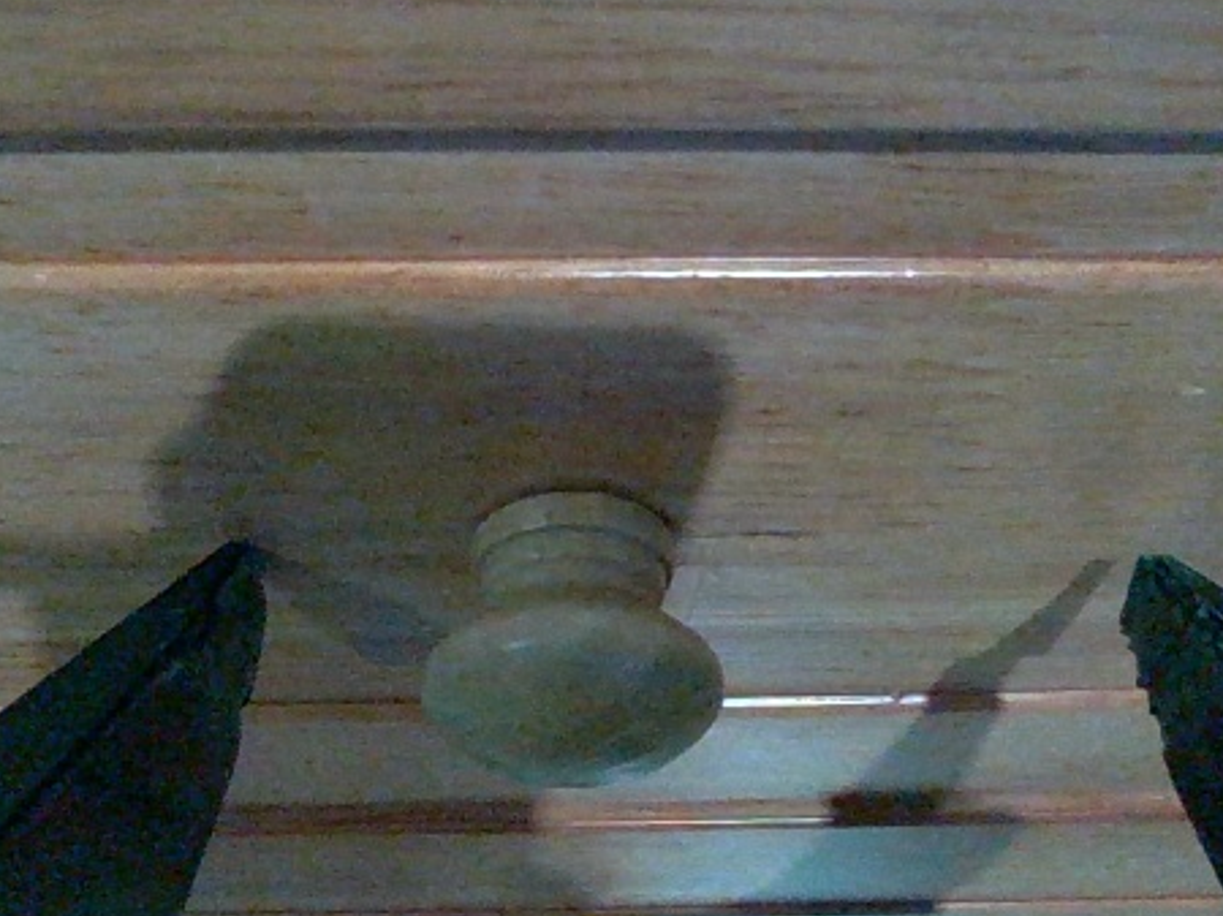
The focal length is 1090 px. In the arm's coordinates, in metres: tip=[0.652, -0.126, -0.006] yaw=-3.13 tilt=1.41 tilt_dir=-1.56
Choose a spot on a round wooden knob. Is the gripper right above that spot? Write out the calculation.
Round wooden knob: at (574, 659)
Going straight down, the gripper lands at: (689, 591)
Offset right in the image ≈ -0.010 m
Offset up in the image ≈ -0.016 m
Image right, in the arm's axes = (cos(yaw), sin(yaw)) = (cos(-3.13), sin(-3.13)) = (-1.000, -0.012)
Image up, in the arm's axes = (-sin(yaw), cos(yaw)) = (0.012, -1.000)
Move = offset right × image right + offset up × image up = -0.010 × (-1.000, -0.012) + (-0.016) × (0.012, -1.000) = (0.010, 0.016) m
New position = tip + move = (0.652, -0.126) + (0.010, 0.016) = (0.662, -0.110) m
Length of the move = √(0.010² + 0.016²) = 0.019 m
Lined up (within 0.02 m)? 0.019 < 0.02, so yes
